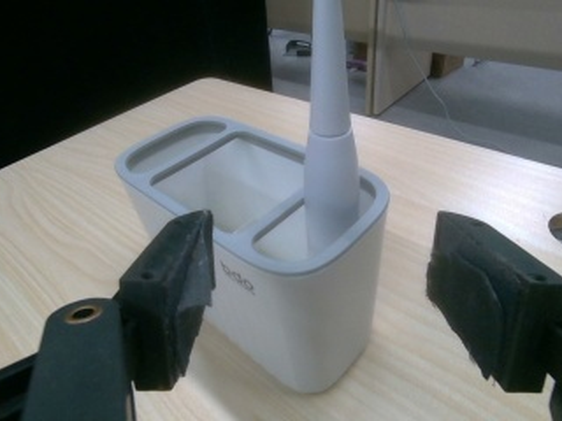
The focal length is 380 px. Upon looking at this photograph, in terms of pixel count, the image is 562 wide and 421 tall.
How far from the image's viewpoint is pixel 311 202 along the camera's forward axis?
163 mm

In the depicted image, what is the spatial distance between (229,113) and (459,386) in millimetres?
413

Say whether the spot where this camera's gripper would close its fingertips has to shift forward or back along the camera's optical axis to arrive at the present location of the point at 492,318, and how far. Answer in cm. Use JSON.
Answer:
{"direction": "back", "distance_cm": 4.0}

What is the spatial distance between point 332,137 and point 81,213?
31.4cm

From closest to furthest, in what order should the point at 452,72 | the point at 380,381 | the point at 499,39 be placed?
the point at 380,381 < the point at 499,39 < the point at 452,72

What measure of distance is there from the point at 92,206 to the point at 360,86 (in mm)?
1817

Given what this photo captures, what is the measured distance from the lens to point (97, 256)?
324 millimetres

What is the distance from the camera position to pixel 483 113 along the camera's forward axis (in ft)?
5.80

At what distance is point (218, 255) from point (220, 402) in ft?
0.35

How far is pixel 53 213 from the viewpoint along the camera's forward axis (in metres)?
0.38

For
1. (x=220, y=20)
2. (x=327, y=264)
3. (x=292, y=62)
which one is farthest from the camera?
(x=292, y=62)

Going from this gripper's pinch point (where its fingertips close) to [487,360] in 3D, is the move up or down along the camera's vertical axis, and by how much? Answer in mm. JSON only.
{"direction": "down", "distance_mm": 23}

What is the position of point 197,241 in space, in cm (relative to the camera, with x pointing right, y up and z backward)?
(-1.9, -0.7, -8.6)

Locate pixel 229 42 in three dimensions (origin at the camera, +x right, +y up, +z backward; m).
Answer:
(-0.161, 0.524, -1.191)

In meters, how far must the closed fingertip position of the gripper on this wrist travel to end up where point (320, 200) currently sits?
0.05

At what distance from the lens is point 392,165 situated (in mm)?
388

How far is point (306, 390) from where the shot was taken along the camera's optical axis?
0.21m

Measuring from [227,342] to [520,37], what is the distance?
149.5 centimetres

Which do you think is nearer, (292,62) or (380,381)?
(380,381)

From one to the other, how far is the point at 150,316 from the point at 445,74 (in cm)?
234.8

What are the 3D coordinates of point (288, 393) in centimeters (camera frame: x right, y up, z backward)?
(0.5, -10.7, -22.2)

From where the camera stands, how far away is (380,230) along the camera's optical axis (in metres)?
0.17

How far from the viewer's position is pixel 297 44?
2433 millimetres

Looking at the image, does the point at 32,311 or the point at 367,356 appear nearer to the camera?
the point at 367,356

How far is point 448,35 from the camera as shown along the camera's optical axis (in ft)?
4.61

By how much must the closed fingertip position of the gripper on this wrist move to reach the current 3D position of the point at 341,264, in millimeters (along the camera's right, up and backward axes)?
(13, -15, -40)

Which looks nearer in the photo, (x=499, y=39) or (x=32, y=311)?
(x=32, y=311)
